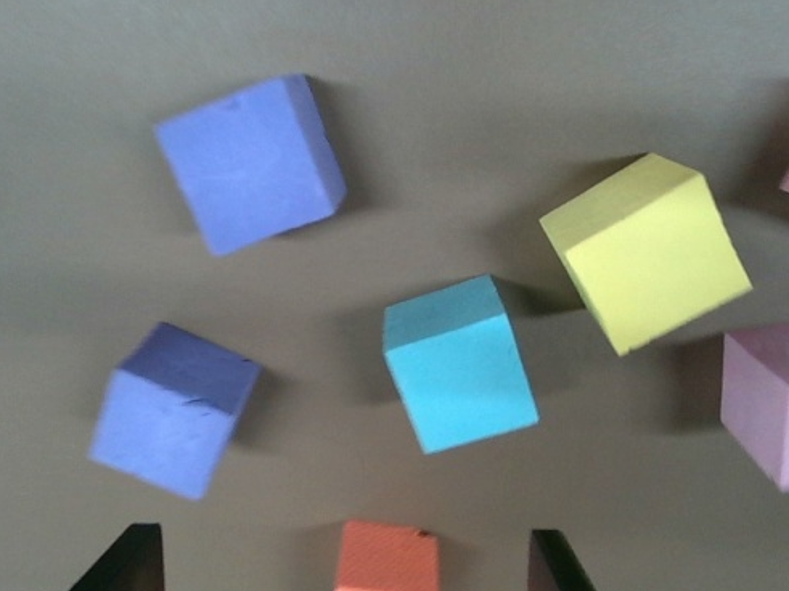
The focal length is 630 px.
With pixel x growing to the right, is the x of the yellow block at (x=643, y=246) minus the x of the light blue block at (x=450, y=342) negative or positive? positive
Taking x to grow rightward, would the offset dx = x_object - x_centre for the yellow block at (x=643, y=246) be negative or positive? positive
